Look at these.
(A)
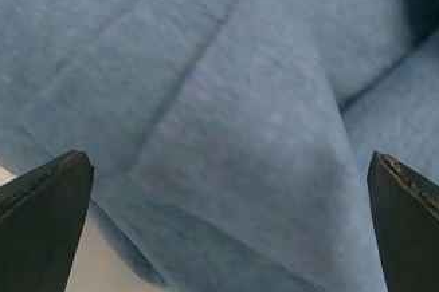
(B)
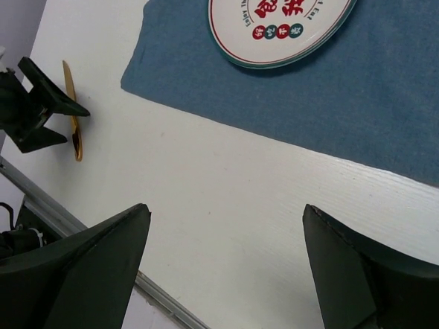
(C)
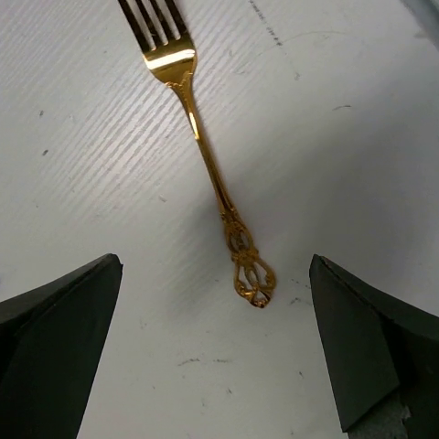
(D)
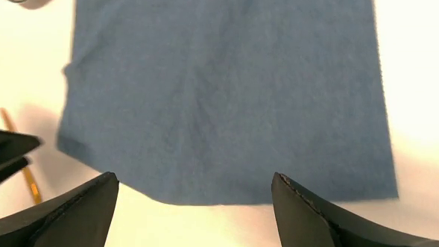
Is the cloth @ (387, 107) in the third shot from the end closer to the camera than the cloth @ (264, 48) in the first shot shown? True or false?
false

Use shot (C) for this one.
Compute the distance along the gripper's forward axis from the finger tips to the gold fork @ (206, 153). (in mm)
75

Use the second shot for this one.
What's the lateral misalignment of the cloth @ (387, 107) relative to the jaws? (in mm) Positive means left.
-158

